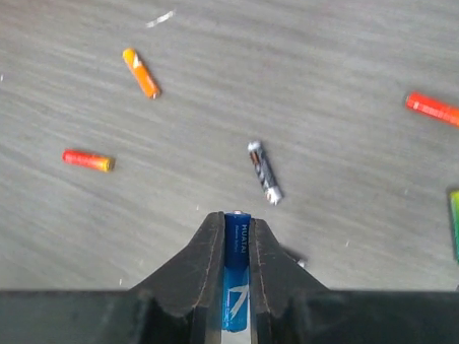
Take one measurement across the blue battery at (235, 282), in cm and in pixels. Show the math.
Physical span ≈ 4.5 cm
Edge pixels: (234, 332), (238, 211)
Span in pixels = √((238 - 234)² + (332 - 211)²) = 121 px
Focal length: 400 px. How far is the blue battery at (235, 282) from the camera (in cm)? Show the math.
Distance from the camera = focal length × physical span / span in pixels = 400 × 4.5 / 121 = 14.9 cm
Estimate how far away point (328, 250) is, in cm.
25.9
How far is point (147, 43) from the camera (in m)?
0.304
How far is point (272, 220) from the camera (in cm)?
27.0
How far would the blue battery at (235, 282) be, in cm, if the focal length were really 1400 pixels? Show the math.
Distance from the camera = focal length × physical span / span in pixels = 1400 × 4.5 / 121 = 52.1 cm
